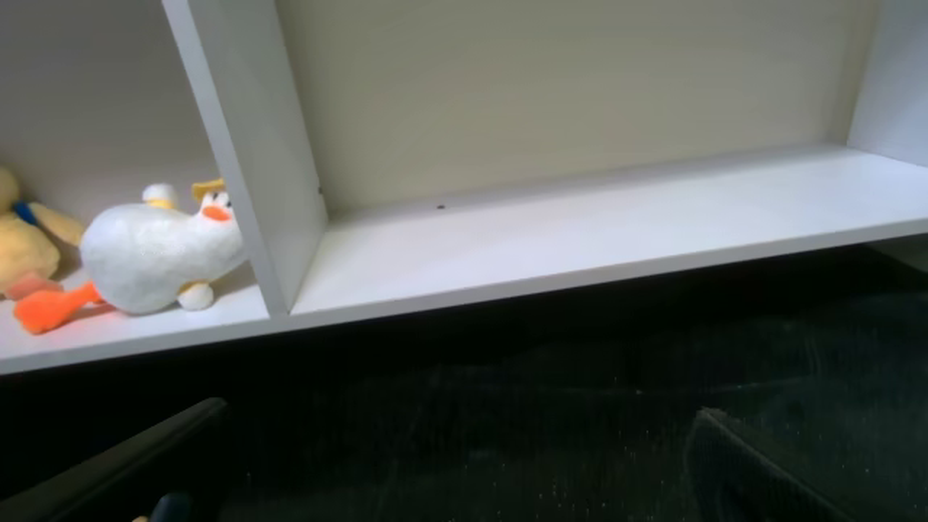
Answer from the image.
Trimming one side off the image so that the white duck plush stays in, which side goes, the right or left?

right

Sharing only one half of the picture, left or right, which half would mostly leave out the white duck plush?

right

